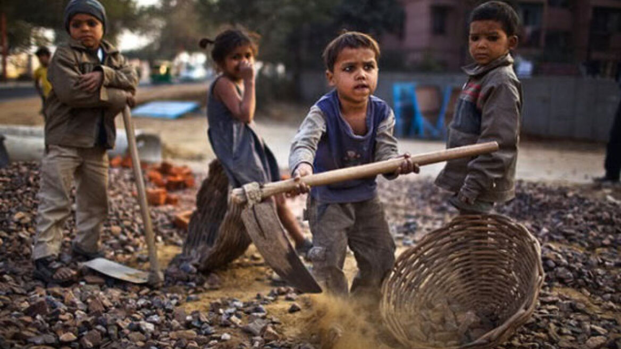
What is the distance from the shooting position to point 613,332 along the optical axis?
2.81 metres

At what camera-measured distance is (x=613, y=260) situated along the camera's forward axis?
3.84 meters

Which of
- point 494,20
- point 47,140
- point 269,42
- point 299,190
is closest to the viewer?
point 299,190

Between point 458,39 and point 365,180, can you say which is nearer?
point 365,180

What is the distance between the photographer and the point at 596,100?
12.4 meters

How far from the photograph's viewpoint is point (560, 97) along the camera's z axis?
42.9 feet

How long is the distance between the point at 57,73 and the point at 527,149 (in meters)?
10.4

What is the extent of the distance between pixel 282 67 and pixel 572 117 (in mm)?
13604

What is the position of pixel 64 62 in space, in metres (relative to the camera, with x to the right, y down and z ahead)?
(-1.61, -0.73, 3.34)

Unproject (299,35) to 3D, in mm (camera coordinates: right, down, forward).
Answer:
(-446, -5425, 19906)

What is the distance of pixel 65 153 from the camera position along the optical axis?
3488mm

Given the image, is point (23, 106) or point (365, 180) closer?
point (365, 180)

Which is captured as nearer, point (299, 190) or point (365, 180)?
point (299, 190)

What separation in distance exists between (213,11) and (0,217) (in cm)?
1534

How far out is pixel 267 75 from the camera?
20.2 metres

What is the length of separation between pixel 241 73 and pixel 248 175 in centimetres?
76

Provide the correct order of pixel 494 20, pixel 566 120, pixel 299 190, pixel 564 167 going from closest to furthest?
pixel 299 190, pixel 494 20, pixel 564 167, pixel 566 120

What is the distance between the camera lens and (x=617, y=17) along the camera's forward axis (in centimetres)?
1224

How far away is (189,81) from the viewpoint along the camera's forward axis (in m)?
37.7

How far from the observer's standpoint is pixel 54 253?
346cm

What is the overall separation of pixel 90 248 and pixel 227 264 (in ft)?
3.33

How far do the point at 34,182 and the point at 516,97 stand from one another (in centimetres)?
419

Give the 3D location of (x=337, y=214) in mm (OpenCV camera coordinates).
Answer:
(152, 227, 2885)
